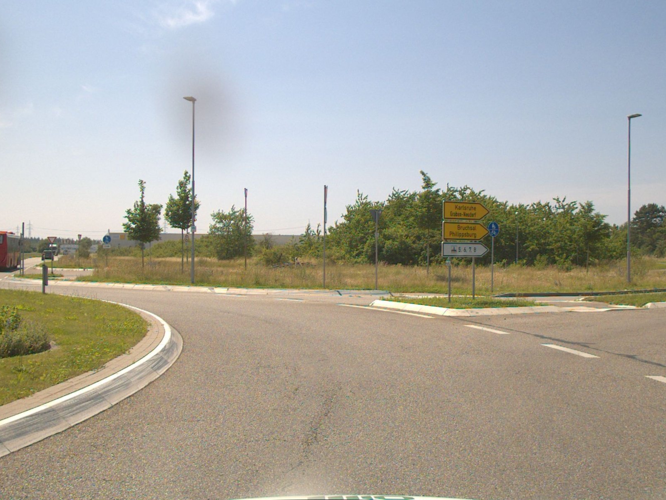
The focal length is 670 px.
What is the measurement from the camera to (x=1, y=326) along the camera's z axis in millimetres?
8529

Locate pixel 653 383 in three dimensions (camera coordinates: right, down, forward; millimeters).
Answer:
(3920, 1563, 8284)

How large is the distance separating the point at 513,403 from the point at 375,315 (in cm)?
923

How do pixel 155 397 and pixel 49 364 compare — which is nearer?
pixel 155 397

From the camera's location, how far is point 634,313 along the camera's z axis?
61.8ft

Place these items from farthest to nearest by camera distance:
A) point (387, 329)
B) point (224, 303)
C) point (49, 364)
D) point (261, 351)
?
point (224, 303) → point (387, 329) → point (261, 351) → point (49, 364)

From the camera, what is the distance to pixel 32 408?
5.66 metres

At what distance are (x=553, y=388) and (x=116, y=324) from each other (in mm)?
6792

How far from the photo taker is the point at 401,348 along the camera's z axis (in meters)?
11.0

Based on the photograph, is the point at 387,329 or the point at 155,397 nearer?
the point at 155,397

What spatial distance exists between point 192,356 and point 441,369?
3.51 m

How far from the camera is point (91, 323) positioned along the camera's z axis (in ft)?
36.8

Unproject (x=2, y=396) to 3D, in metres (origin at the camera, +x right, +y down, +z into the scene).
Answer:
(-2.99, 1.26, 6.04)

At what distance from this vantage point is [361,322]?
48.1 ft

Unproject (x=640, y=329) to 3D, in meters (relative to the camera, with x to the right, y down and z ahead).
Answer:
(6.62, 1.63, 14.56)

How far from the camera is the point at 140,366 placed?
7.80 metres

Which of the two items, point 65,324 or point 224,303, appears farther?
point 224,303

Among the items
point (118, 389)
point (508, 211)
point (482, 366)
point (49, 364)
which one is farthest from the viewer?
point (508, 211)

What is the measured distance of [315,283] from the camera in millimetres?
30602

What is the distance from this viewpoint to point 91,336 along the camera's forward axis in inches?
381

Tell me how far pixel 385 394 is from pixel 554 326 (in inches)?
346

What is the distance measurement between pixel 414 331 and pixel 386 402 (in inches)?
252

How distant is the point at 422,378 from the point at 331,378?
1123mm
